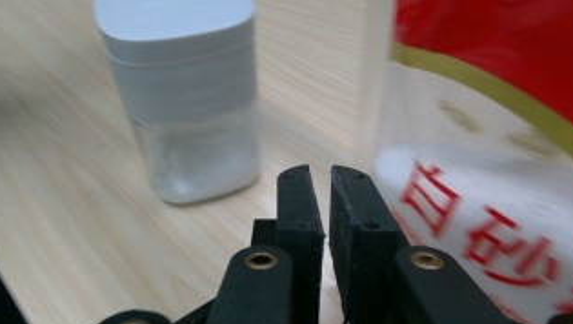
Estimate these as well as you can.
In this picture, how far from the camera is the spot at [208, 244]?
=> 23.0 cm
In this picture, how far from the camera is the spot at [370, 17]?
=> 44.7 cm
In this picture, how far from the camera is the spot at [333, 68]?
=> 37.0 cm
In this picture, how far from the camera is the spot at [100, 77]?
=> 35.0 cm
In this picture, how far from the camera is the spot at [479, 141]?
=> 10.2 cm
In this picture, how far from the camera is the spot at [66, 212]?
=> 24.5 cm
